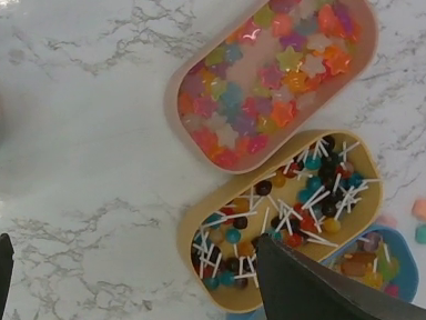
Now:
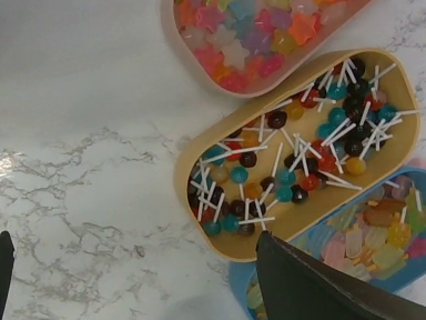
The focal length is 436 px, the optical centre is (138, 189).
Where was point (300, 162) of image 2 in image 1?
[284, 224]
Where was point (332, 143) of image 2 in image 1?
[311, 207]
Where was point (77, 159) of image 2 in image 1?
[93, 226]
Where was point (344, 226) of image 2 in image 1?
hidden
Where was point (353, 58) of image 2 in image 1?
[324, 137]
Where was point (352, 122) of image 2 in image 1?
[326, 189]
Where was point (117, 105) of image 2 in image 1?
[127, 179]
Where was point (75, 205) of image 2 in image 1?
[91, 266]
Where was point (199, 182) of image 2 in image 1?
[199, 244]
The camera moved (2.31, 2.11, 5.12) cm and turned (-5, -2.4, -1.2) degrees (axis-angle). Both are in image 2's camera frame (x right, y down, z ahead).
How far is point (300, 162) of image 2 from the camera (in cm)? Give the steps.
Match in image 1: (284, 224)
Lens distortion: small
Without the rotation = (284, 224) rotated by (5, 2.4, 1.2) degrees = (304, 189)
Shift in y = 189 − 162 = 27 px
Pixels from centre = 189 − 189 = 0 px
Depth = (focal length × move down − pixels from centre × move ahead) / shift = (436 × 2.11 − 0 × 5.12) / 27 = (919.96 − 0) / 27 = 919.96 / 27 = 34.1 cm
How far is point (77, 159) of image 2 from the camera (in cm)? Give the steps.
Match in image 1: (93, 226)
Lens distortion: small
Without the rotation = (93, 226) rotated by (5, 2.4, 1.2) degrees = (111, 187)
Shift in x = 111 − 77 = 34 px
Pixels from centre = 111 − 138 = -27 px
Depth = (focal length × move right − pixels from centre × move ahead) / shift = (436 × 2.31 − (-27) × 5.12) / 34 = (1007.16 − (-138.24)) / 34 = 1145.4 / 34 = 33.7 cm
